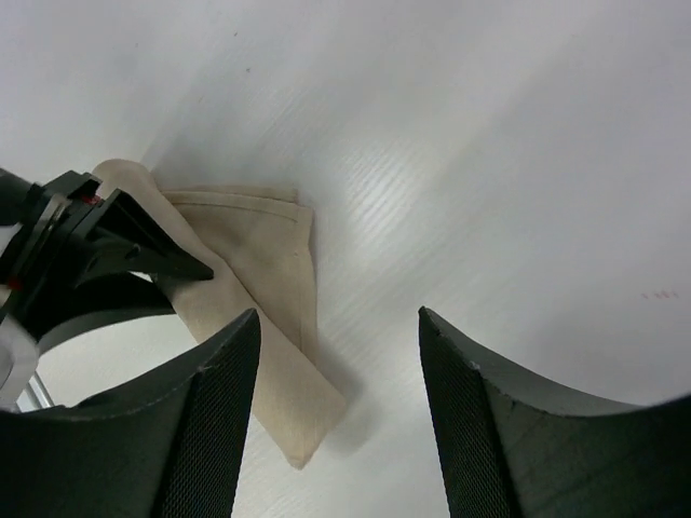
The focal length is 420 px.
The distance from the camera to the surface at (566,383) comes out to 8.7 inches.
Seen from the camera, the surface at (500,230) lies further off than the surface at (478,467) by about 5.7 inches.
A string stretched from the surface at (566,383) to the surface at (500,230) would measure 3.4 inches.
